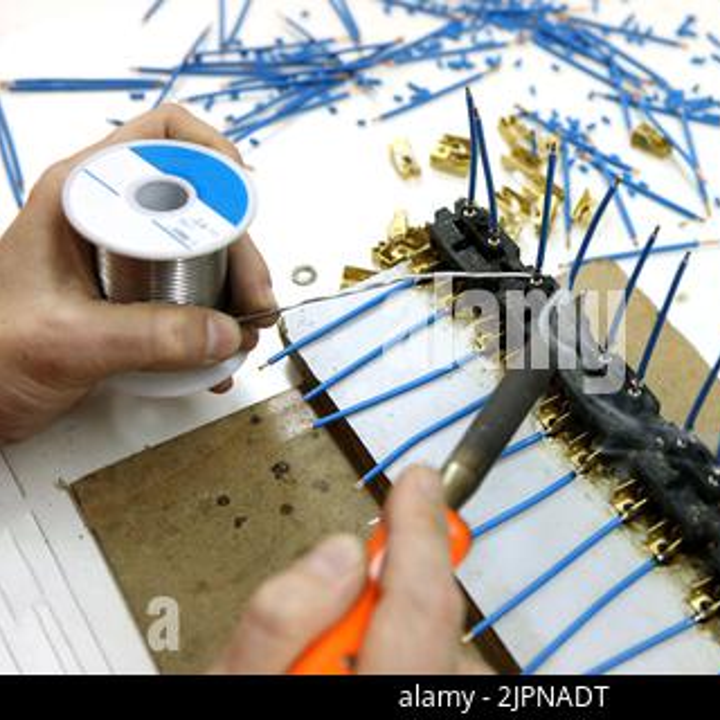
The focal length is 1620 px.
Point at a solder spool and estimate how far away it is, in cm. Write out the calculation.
Pixel: (163, 237)
Edges: (149, 140), (187, 394)
Size in pixels = √((187 − 149)² + (394 − 140)²) = 257 px
Physical size ≈ 8.7 cm
Depth = focal length × physical size ÷ size in pixels = 1620 × 8.7 ÷ 257 = 54.8 cm
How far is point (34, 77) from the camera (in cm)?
75.3
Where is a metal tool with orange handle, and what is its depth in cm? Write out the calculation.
Pixel: (455, 491)
Edges: (316, 673), (541, 370)
Size in pixels = √((541 − 316)² + (673 − 370)²) = 377 px
Physical size ≈ 12.0 cm
Depth = focal length × physical size ÷ size in pixels = 1620 × 12.0 ÷ 377 = 51.6 cm
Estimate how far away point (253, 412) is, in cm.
60.9
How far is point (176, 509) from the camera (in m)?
0.578
